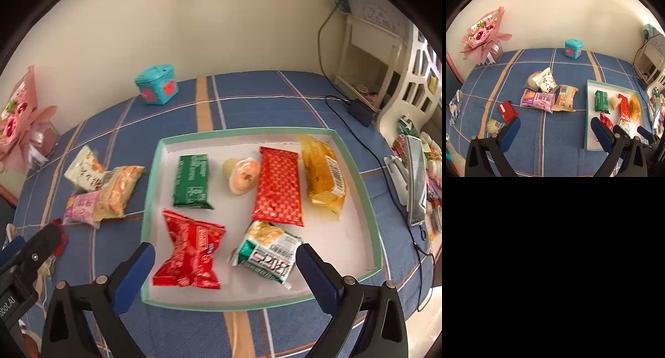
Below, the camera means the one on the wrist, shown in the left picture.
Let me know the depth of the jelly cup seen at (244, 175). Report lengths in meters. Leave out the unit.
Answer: 0.204
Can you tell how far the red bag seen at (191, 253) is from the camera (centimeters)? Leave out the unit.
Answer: 14.5
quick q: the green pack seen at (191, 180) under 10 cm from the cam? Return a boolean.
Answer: false
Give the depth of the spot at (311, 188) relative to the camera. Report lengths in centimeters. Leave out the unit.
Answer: 18.8
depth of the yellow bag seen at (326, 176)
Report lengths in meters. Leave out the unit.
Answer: 0.165
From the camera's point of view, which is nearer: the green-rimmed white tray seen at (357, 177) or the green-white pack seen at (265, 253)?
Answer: green-white pack
